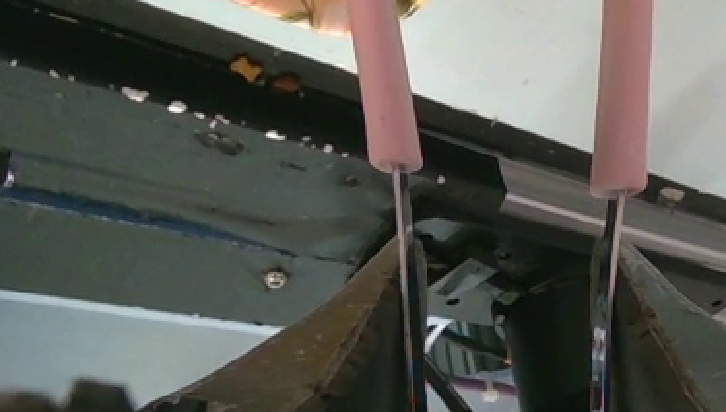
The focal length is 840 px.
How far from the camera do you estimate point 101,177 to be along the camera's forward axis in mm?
302

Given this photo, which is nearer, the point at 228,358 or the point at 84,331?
the point at 84,331

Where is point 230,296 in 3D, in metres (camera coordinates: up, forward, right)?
(-0.037, 0.365, -0.053)

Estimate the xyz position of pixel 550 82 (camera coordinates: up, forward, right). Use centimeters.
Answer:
(4.3, 28.5, 6.6)

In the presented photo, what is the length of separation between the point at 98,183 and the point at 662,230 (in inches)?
9.46

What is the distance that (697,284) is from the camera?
0.396 m

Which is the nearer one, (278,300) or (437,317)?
(278,300)

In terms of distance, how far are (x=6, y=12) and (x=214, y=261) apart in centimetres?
12.5

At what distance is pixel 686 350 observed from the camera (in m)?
0.088

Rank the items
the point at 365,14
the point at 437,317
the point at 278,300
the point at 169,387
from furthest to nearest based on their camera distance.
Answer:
the point at 169,387, the point at 437,317, the point at 278,300, the point at 365,14

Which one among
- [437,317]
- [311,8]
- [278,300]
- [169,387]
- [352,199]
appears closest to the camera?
[311,8]

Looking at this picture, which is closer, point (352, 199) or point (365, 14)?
point (365, 14)

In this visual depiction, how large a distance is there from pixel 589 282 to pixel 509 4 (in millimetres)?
154

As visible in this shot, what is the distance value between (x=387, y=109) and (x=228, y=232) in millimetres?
224

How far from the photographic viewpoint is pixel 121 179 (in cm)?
30.3

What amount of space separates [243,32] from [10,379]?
0.776 ft

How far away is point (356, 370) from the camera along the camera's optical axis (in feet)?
0.311

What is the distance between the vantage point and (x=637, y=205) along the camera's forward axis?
0.368 metres

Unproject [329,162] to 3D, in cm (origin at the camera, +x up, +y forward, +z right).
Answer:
(1.6, 30.5, -1.1)

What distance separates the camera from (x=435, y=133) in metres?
0.318

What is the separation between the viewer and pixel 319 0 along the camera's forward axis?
9.14 inches

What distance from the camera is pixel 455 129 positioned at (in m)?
0.314

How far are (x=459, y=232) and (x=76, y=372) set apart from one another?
19.4 cm
